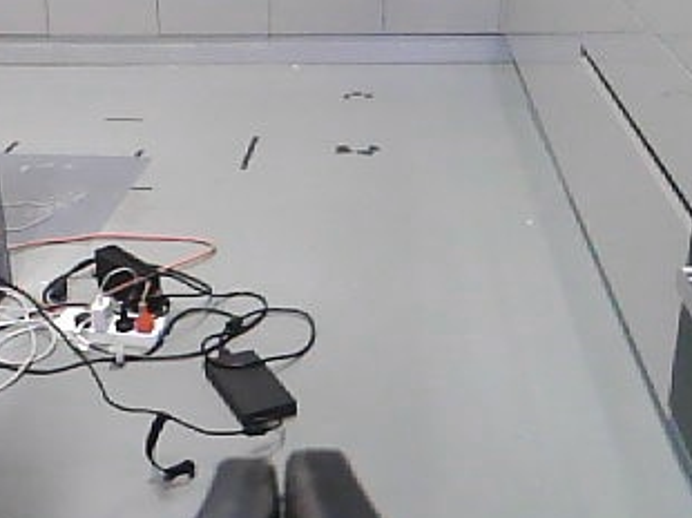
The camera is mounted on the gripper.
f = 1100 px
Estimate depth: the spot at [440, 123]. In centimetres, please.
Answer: 295
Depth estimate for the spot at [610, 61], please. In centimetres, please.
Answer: 200
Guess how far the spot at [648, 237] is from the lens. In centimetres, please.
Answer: 171
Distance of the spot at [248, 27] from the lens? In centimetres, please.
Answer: 350
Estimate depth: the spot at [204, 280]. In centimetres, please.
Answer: 213
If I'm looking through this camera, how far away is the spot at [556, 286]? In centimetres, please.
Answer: 208
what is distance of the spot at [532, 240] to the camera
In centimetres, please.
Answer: 226
